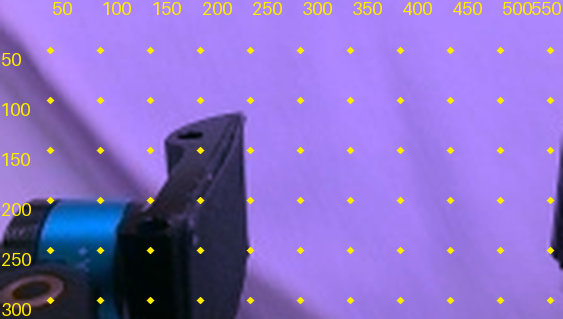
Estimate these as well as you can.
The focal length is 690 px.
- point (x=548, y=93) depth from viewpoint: 9 inches.
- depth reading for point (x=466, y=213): 7 inches.
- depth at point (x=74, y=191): 7 inches.
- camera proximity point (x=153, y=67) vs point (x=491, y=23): Point (x=153, y=67).
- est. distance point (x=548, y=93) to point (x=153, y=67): 5 inches.
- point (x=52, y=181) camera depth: 7 inches.
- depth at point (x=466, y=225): 7 inches.
